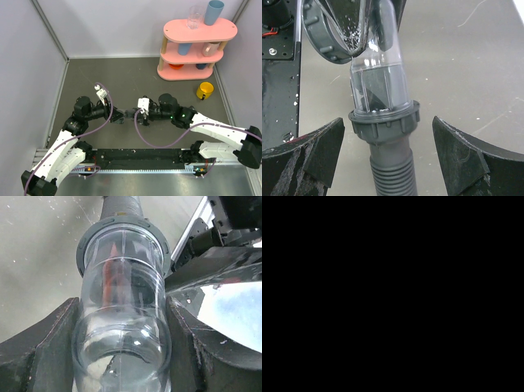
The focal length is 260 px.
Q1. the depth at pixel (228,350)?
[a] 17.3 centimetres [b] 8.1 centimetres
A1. [b] 8.1 centimetres

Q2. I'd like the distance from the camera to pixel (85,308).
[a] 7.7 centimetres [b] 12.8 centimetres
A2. [b] 12.8 centimetres

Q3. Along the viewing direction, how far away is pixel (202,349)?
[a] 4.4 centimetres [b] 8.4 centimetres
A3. [b] 8.4 centimetres

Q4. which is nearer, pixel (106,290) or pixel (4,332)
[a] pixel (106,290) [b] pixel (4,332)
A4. [a] pixel (106,290)

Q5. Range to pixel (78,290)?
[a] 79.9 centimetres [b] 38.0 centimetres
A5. [b] 38.0 centimetres

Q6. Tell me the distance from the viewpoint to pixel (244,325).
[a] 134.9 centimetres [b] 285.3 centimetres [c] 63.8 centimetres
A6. [c] 63.8 centimetres

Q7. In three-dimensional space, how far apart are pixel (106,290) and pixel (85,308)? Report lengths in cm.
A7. 1.3 centimetres

